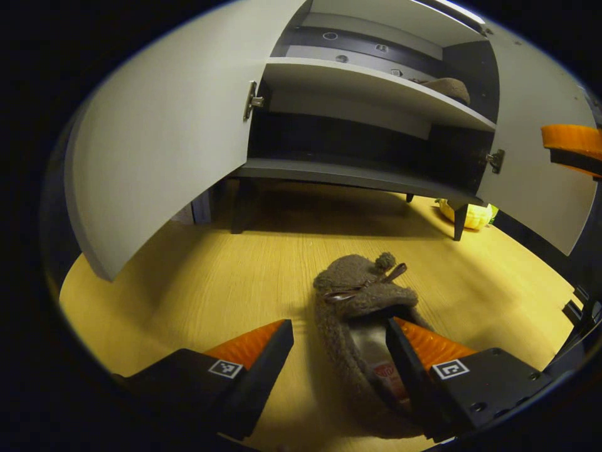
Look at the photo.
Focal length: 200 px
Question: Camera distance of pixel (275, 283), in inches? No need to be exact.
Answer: 10 inches

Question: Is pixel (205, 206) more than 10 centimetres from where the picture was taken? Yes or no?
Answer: Yes

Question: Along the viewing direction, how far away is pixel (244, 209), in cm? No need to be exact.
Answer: 33 centimetres

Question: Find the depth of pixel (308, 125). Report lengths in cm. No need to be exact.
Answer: 51 centimetres

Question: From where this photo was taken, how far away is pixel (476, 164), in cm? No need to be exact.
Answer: 30 centimetres

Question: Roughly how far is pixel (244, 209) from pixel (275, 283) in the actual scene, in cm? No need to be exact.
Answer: 16 centimetres

